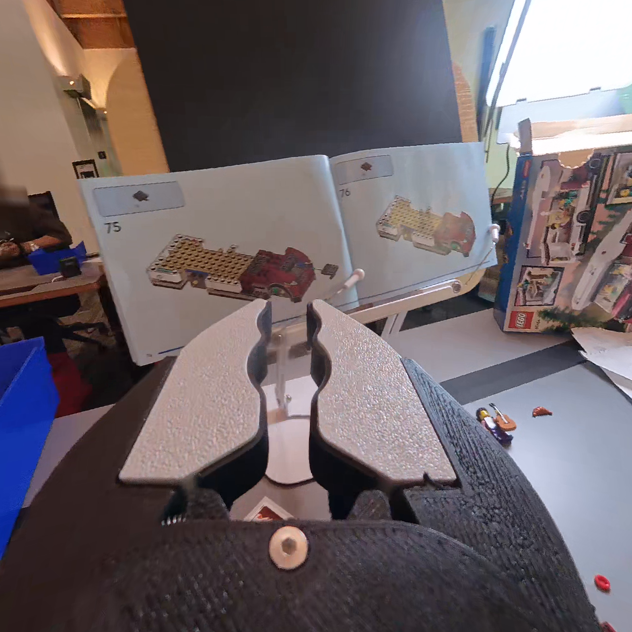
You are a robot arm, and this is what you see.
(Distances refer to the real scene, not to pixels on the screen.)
dist the spot at pixel 6,507 to the spot at pixel 136,182? Reply in plain English.
Answer:
I get 32.2 centimetres.
dist the spot at pixel 114,622 to the spot at pixel 317,178? Reply in plain English.
Answer:
I get 27.0 centimetres.
dist the spot at pixel 276,15 to the spot at pixel 67,21? Reply in plain English.
Answer:
I get 719.9 centimetres.
Camera-to-spot at pixel 174,118 range? Reply in plain English.
Answer:
23.1 centimetres or so.
how about the spot at pixel 114,622, is it farther than 7 centimetres from the camera
Answer:
Nope
What is the range offset of the spot at pixel 67,21 behind the spot at pixel 317,178? Reply in plain English.
Answer:
The spot at pixel 67,21 sits 447.3 centimetres further back.
